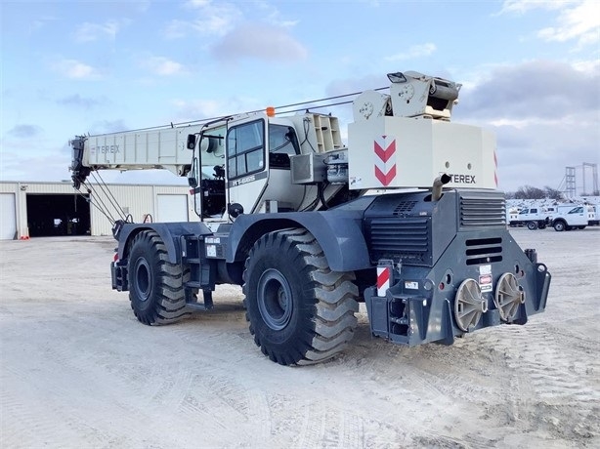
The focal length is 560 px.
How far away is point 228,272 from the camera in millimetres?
7797

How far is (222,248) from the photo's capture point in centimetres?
763

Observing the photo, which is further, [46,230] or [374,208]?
[46,230]

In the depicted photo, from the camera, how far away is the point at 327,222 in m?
5.71

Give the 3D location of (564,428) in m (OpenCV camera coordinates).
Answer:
(2.09, 1.61, 4.46)

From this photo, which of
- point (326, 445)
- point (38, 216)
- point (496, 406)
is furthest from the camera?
point (38, 216)

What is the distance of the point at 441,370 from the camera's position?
596 centimetres

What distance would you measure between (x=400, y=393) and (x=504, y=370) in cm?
142

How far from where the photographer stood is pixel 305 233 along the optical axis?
6.14 m

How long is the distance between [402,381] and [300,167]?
9.83 feet

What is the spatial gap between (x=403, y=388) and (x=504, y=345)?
7.10ft

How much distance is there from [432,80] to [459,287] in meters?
2.19

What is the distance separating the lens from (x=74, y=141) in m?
11.7

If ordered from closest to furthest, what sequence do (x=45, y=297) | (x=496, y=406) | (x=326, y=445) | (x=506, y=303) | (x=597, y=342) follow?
(x=326, y=445) → (x=496, y=406) → (x=506, y=303) → (x=597, y=342) → (x=45, y=297)

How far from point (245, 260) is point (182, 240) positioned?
1565mm

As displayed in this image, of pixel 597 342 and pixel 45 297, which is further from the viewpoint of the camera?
pixel 45 297

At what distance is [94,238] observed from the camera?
3928 centimetres

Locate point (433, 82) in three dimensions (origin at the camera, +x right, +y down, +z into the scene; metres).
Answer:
(1.41, -1.50, 5.95)

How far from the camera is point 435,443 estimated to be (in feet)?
13.8

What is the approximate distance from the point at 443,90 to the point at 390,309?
245 cm

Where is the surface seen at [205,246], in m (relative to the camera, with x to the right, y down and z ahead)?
(-1.35, 0.32, 8.08)

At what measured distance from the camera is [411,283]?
17.6 feet
